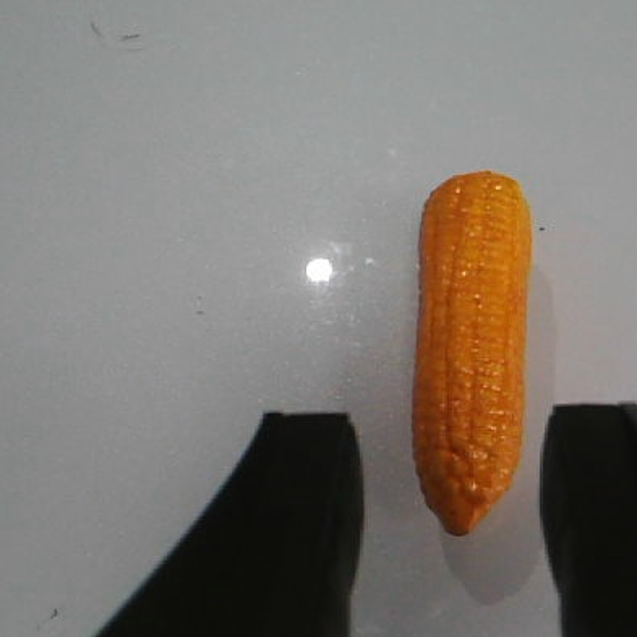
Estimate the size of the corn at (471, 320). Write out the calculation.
Actual span ≈ 13.3 cm
Edges: (462, 534), (479, 171)
Span in the image = √((479 − 462)² + (534 − 171)²) = 363 px
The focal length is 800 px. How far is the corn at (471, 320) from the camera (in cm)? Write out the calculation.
Distance from the camera = focal length × actual span / span in the image = 800 × 13.3 / 363 = 29.3 cm
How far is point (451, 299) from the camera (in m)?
0.284
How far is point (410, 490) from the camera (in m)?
0.290
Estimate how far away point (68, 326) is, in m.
0.332
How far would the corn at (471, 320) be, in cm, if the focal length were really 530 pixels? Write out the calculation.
Distance from the camera = focal length × actual span / span in the image = 530 × 13.3 / 363 = 19.4 cm
